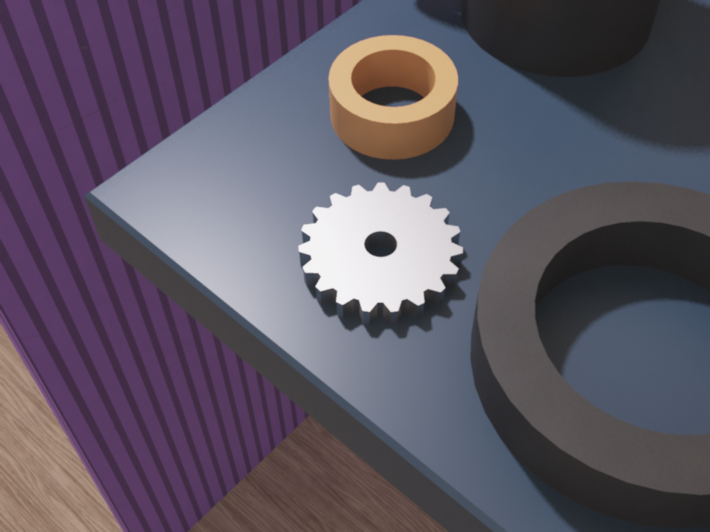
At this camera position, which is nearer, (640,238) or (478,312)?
(478,312)

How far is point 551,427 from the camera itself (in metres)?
0.26

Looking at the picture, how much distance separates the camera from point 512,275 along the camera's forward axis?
11.29 inches

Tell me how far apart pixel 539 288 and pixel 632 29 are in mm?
132

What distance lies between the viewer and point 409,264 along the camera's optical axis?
0.31m

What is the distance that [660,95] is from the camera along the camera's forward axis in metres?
0.37

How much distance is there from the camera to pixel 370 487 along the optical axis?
104.3cm

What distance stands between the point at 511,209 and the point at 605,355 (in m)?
0.07

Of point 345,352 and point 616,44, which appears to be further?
point 616,44

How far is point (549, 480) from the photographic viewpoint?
268 mm

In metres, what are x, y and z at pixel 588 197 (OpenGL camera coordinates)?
(0.077, 0.023, -0.305)

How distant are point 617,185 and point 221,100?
159 millimetres

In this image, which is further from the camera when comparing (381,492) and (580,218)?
(381,492)

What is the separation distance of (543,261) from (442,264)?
3.5 cm

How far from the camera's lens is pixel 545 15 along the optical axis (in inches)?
13.92

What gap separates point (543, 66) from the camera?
14.68 inches

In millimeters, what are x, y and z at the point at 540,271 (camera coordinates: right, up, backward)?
(58, -2, -287)
